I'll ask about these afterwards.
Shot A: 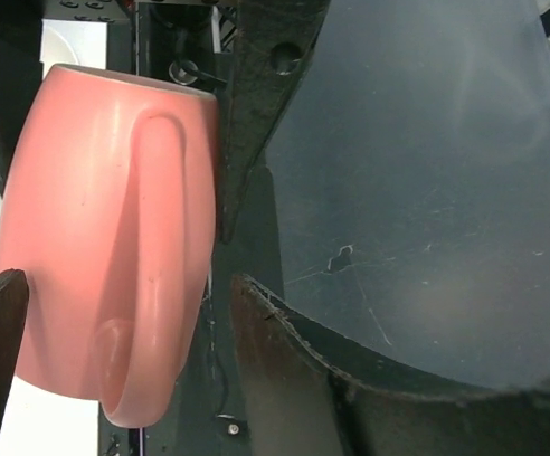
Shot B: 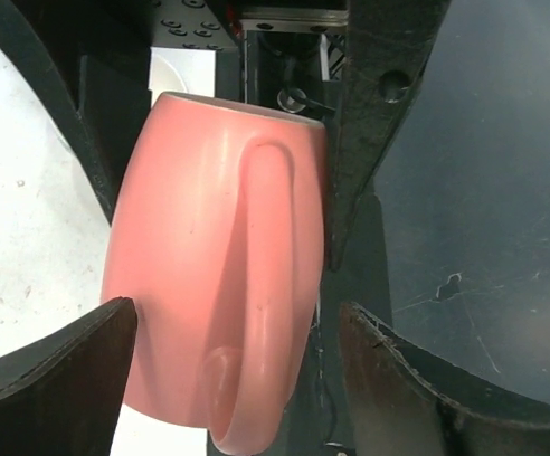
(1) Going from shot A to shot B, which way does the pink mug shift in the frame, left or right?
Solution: right
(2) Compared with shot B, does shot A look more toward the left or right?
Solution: right
